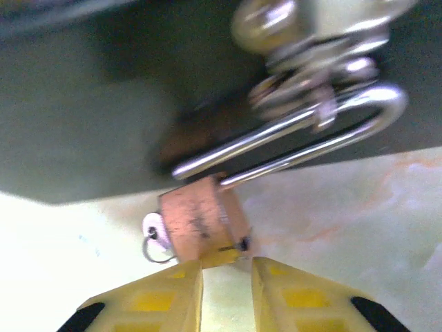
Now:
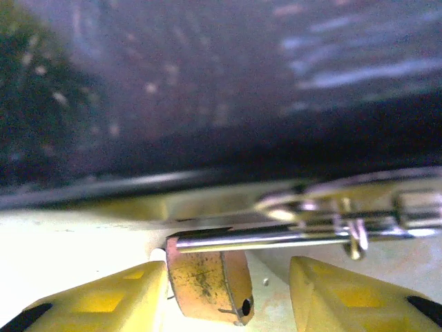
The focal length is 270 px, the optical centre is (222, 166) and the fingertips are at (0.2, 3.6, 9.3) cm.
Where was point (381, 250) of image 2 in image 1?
[351, 190]
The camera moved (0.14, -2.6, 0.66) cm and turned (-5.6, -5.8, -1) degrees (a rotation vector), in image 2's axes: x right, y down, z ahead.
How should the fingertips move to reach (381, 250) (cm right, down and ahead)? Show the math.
Same point in image 1: (351, 190)
Lens distortion: small
Corrected for the turn = (351, 190) rotated by (5.6, 5.8, 1) degrees = (385, 167)
Shift in y = 167 − 250 = -83 px
Pixels from centre = 167 − 166 = 1 px
Depth = (focal length × move down − pixels from centre × move ahead) ÷ shift = (270 × (-2.6) − 1 × 0.66) ÷ (-83) = (-702 − 0.66) ÷ (-83) = -702.66 ÷ (-83) = 8.5 cm
Right of the camera = (x − centre x) × depth ÷ focal length = (381 − 222) × 8.5 ÷ 270 = 5.0 cm
Down from the camera = (y − centre y) × depth ÷ focal length = (250 − 166) × 8.5 ÷ 270 = 2.6 cm
Offset = (right, down, depth) − fingertips = (5.0, 2.6, 8.5) − (0.2, 3.6, 9.3) = (4.8, -1.0, -0.8) cm
Is that point where the fingertips would close? maybe
